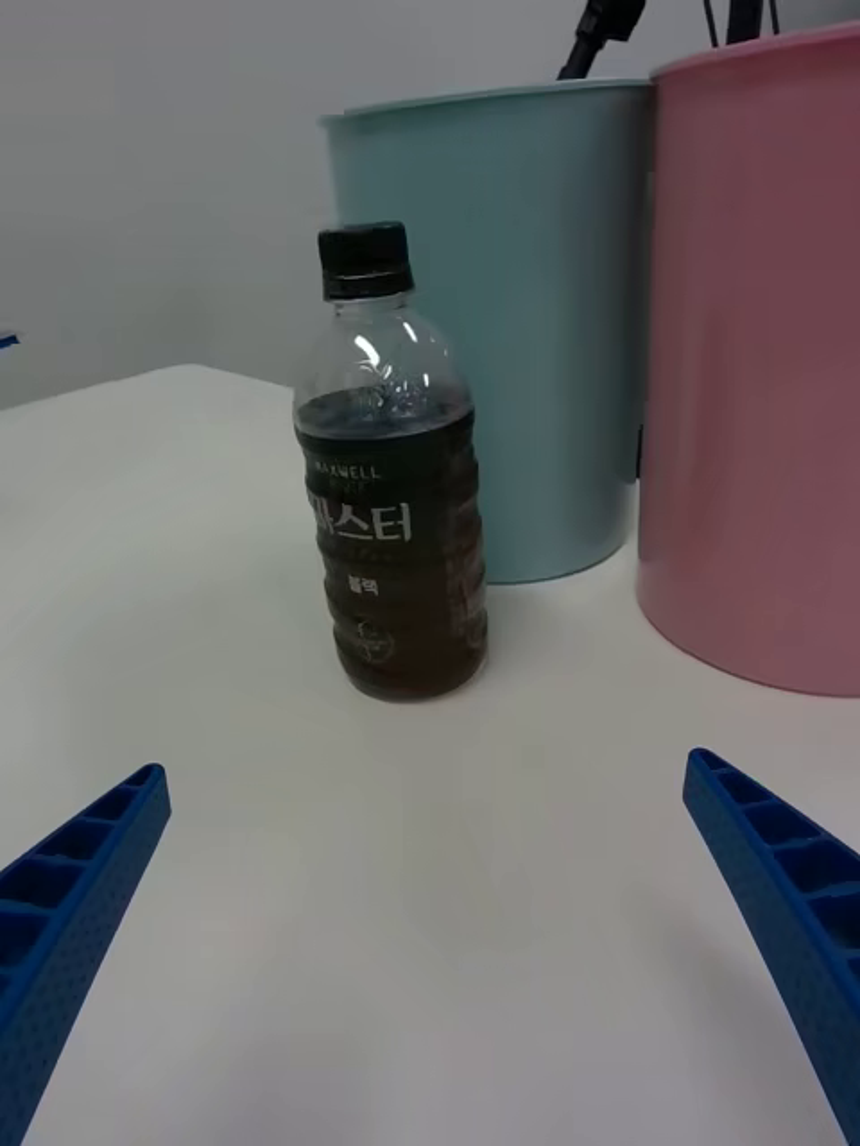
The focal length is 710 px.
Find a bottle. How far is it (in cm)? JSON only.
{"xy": [387, 475], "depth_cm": 24.5}
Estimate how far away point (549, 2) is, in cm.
176.3
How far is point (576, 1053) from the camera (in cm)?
17.8
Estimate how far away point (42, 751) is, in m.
0.293
